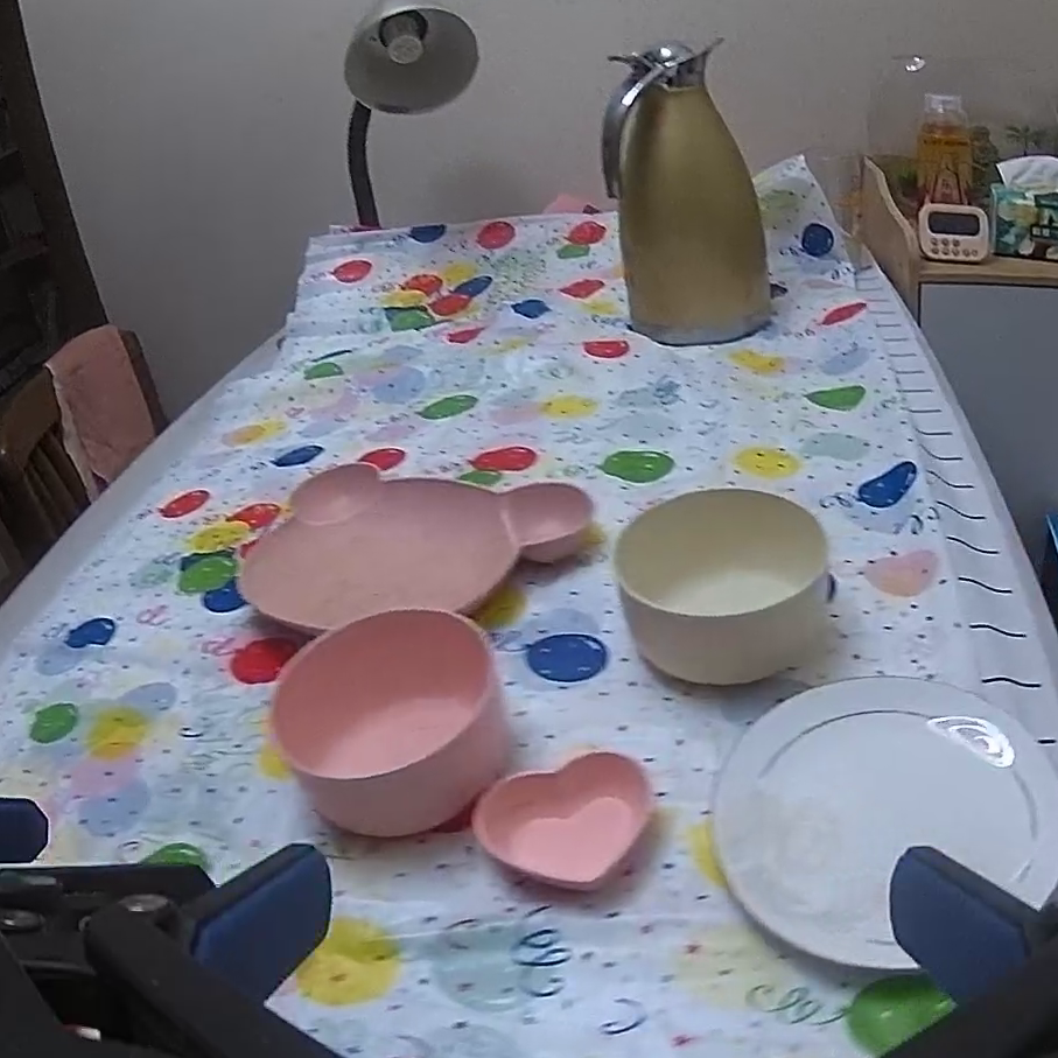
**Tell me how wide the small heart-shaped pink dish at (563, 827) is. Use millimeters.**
~74 mm

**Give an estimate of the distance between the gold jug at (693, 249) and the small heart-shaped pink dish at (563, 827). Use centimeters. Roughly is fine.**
~56 cm

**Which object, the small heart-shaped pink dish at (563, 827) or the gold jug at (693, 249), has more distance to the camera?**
the gold jug

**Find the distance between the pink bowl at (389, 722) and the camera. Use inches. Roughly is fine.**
~17 in

